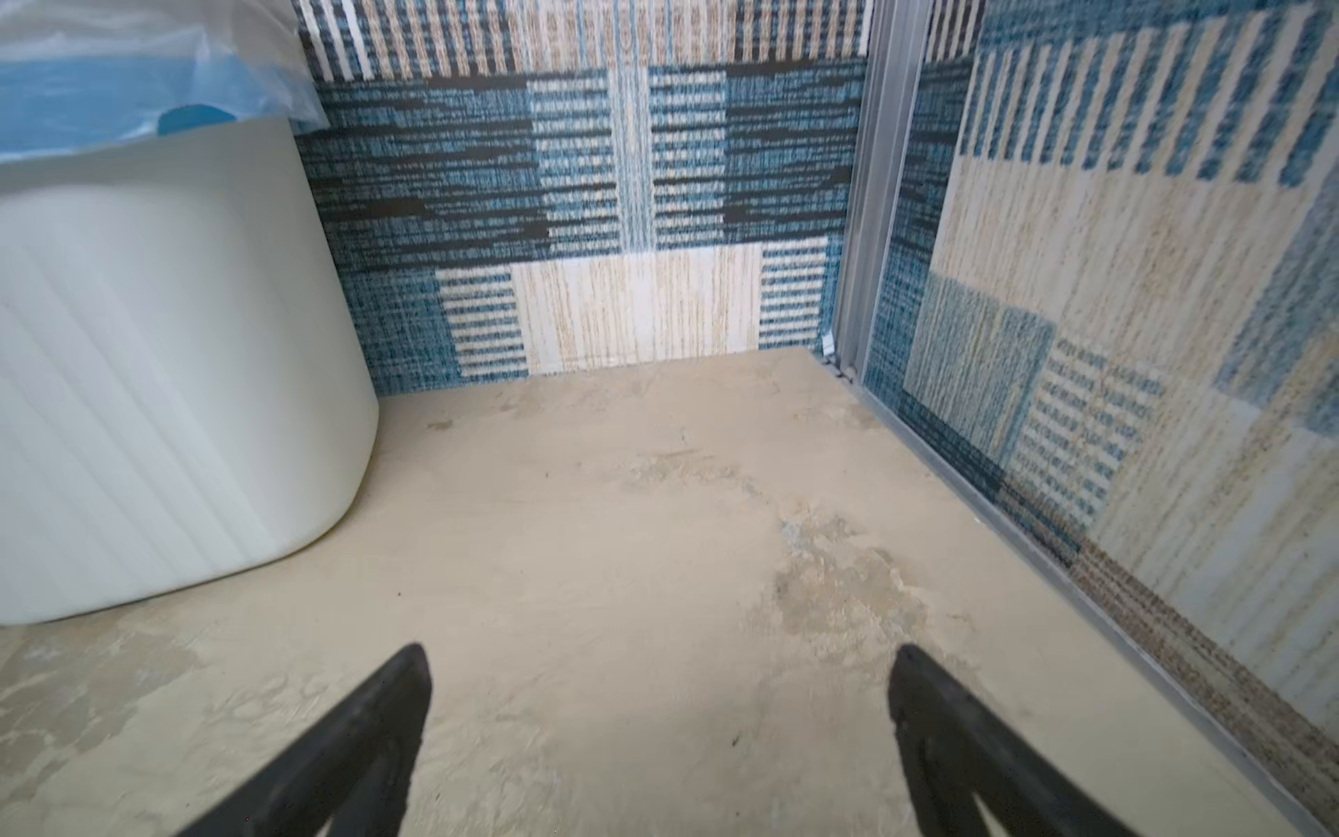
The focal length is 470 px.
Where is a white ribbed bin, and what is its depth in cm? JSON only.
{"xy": [188, 402], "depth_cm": 22.4}
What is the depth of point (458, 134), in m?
0.40
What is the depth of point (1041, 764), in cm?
6.6
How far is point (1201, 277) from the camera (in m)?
0.23
